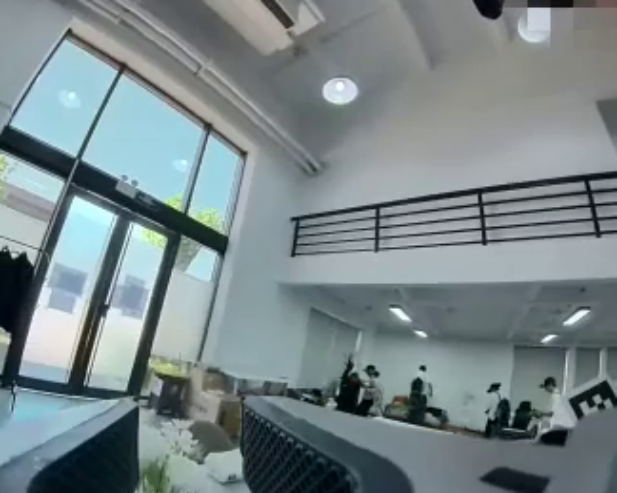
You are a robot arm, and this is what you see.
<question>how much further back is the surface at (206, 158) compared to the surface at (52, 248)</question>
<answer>2.19 m</answer>
